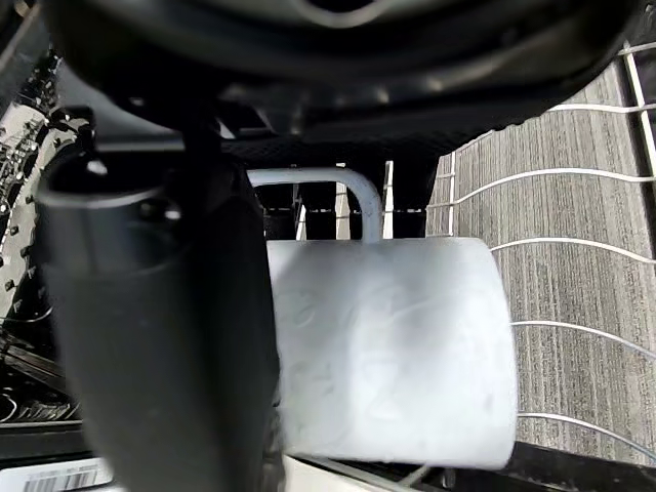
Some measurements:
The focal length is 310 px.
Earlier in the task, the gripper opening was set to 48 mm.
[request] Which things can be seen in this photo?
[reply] Black gripper parts, a white mug, pale wires, a grey streaked surface and a barcode label
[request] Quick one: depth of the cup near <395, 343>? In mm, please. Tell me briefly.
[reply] Close to 81 mm.
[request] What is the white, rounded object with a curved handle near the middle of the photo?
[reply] It is a white mug.
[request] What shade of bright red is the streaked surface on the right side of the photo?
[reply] The streaked surface on the right is not red; it is grey.
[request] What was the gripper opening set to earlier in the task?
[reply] 48 mm
